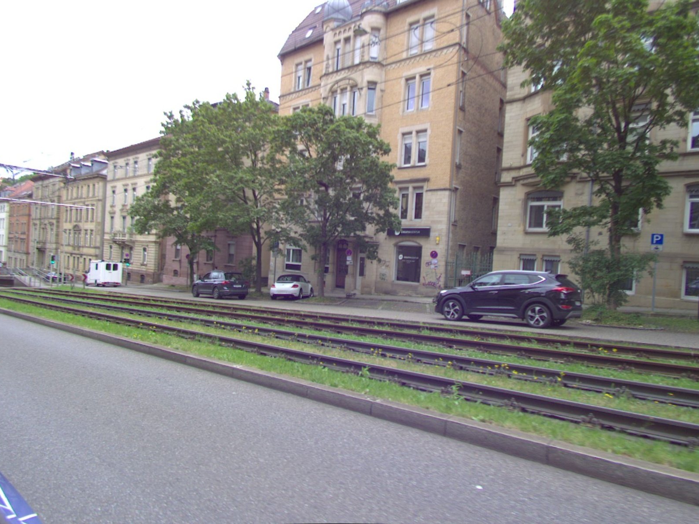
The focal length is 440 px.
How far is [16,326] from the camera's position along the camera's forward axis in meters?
10.7

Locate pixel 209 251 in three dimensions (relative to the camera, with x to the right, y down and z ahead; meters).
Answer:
(-11.41, -0.84, 35.10)

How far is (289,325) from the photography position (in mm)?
11262

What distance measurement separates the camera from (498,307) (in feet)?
43.8

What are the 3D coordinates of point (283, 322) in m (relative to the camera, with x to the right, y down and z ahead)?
(-1.84, 1.61, 12.03)

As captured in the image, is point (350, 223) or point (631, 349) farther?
point (350, 223)

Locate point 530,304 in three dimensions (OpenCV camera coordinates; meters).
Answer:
(5.22, 1.19, 12.74)

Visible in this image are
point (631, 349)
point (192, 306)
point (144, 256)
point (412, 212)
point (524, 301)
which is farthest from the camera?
point (144, 256)

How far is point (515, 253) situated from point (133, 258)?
4547 cm

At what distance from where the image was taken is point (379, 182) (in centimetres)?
2033

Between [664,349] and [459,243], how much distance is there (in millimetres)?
19052

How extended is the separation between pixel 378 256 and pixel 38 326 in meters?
15.6

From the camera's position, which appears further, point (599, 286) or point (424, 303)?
point (424, 303)

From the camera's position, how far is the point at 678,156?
15.3m

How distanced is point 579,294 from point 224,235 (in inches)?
1288

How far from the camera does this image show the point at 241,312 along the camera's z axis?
1336cm

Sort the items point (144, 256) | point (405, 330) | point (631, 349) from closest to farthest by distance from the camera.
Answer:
point (631, 349), point (405, 330), point (144, 256)

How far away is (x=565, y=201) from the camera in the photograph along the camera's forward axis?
2112 centimetres

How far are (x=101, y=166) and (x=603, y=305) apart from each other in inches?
2599

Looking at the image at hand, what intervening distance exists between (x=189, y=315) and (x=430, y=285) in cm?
1619

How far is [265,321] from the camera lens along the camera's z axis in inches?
490

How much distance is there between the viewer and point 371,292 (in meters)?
28.0

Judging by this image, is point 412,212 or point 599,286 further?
point 412,212
